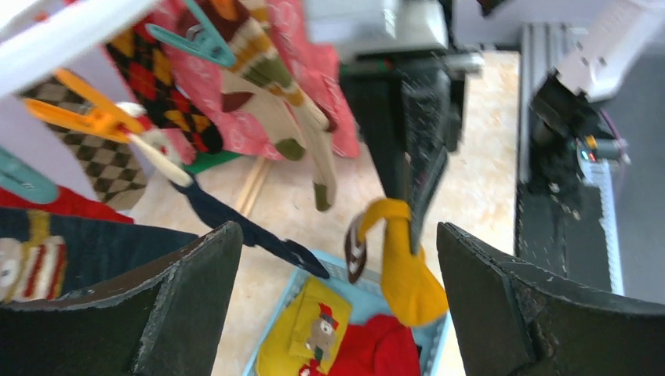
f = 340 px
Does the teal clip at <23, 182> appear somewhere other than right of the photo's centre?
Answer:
yes
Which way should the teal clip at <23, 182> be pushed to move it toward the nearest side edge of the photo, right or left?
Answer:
left
